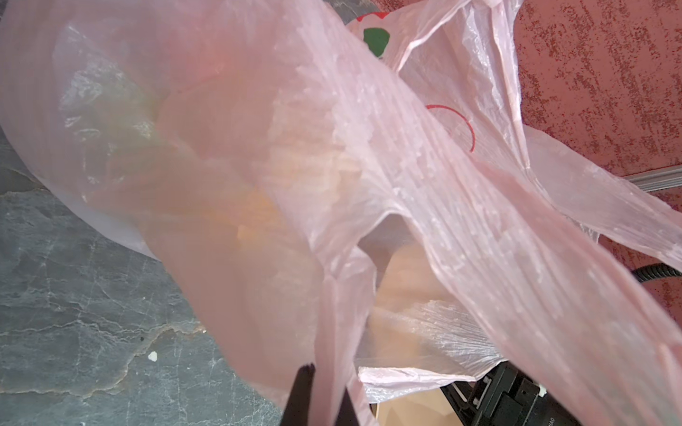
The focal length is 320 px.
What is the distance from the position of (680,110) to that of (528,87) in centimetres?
27.2

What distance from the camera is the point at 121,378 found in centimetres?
20.7

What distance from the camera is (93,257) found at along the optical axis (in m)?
0.206

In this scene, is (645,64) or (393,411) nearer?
(393,411)

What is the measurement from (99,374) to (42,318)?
4.7 centimetres

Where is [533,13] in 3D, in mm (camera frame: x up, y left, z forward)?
(306, -313, 535)

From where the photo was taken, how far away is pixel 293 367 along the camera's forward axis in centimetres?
12.3

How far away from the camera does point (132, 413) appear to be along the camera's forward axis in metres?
0.209

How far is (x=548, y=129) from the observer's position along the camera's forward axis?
73.5cm

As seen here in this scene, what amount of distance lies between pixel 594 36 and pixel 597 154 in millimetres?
314

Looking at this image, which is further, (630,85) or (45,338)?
(630,85)

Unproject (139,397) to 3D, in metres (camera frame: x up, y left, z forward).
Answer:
(-0.117, 0.138, 0.213)

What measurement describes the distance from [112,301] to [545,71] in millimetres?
739

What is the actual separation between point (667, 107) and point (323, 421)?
86.9cm

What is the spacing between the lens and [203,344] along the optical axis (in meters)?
0.248

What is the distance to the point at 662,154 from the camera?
740 mm

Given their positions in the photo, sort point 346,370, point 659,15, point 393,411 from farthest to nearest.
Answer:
point 659,15
point 393,411
point 346,370

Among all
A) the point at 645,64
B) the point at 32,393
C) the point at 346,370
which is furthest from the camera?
the point at 645,64

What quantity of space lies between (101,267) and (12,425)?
0.087 metres

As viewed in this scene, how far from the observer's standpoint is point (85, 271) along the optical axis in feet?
0.663

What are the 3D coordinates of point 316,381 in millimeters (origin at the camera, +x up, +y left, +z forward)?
(-38, 6, 78)

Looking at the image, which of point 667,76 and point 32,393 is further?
point 667,76

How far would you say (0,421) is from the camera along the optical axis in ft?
0.544
